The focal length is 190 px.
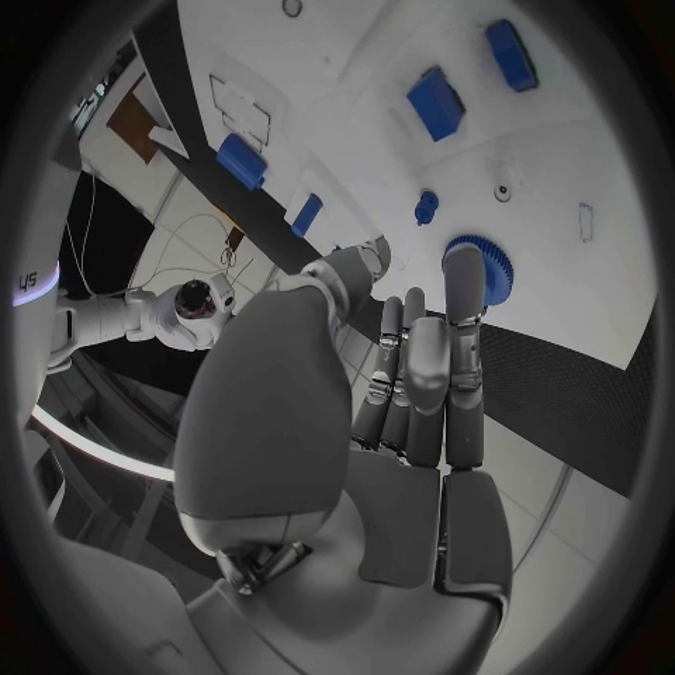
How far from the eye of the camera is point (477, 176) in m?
0.077

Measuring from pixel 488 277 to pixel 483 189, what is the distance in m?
0.052

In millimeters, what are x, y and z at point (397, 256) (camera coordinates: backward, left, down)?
(-207, -65, -75)

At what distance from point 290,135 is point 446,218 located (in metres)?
0.148

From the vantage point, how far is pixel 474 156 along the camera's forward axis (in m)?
0.070

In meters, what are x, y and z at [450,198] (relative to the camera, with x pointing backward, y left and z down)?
(-0.103, -0.073, -0.074)

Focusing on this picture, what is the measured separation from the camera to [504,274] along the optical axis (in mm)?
103

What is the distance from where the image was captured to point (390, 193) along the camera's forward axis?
135 millimetres

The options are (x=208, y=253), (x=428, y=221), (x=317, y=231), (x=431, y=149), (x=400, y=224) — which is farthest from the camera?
(x=208, y=253)

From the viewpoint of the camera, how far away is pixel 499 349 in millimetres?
202

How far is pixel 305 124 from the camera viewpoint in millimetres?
115

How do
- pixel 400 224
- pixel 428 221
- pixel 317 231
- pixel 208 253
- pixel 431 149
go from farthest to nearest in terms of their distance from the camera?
pixel 208 253 > pixel 317 231 > pixel 400 224 > pixel 428 221 > pixel 431 149

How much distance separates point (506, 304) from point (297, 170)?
9.43 inches

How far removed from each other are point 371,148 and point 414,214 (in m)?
0.055

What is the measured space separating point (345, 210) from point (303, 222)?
1.72 inches

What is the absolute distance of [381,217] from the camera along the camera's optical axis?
0.166 metres

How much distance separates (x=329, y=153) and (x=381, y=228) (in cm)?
7.8

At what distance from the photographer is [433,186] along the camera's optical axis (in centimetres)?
10.4

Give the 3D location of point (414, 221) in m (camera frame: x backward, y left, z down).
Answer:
(-0.144, -0.062, -0.079)

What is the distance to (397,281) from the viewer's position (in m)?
0.259

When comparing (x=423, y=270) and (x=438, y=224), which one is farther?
(x=423, y=270)

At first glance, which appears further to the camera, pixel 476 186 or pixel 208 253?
pixel 208 253

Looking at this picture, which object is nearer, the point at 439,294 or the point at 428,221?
the point at 428,221
